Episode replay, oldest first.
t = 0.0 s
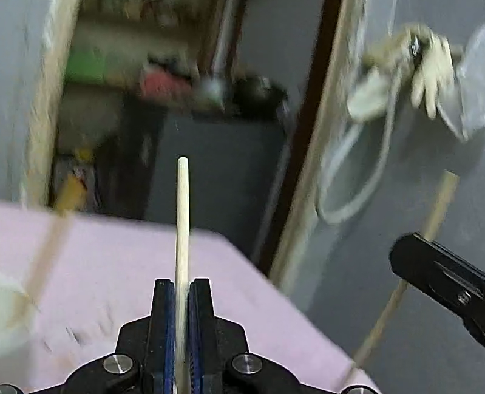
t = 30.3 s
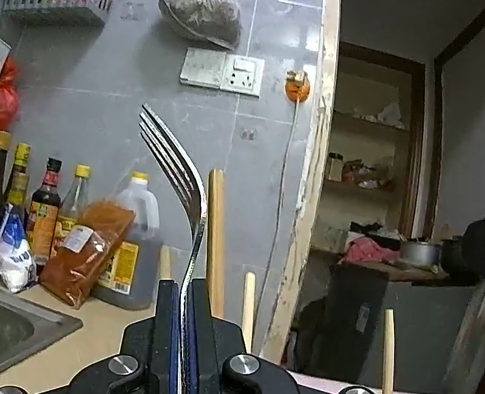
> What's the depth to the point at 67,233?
The depth is 67.5 cm.
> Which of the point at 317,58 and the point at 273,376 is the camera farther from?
My answer is the point at 317,58.
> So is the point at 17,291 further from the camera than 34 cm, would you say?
yes
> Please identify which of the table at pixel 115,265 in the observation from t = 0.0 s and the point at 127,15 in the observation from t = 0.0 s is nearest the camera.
It looks like the table at pixel 115,265 in the observation from t = 0.0 s is nearer.
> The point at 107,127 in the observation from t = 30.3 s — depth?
75.1 cm or so.
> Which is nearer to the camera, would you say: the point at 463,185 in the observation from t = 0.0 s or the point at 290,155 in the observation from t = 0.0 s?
the point at 463,185 in the observation from t = 0.0 s
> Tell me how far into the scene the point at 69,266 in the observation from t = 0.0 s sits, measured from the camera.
The depth is 37.5 cm.
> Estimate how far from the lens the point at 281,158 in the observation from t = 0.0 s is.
That's 141.5 cm.
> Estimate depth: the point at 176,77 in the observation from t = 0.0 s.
I'd say 181.1 cm.
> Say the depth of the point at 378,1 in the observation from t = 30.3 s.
About 172.9 cm from the camera.
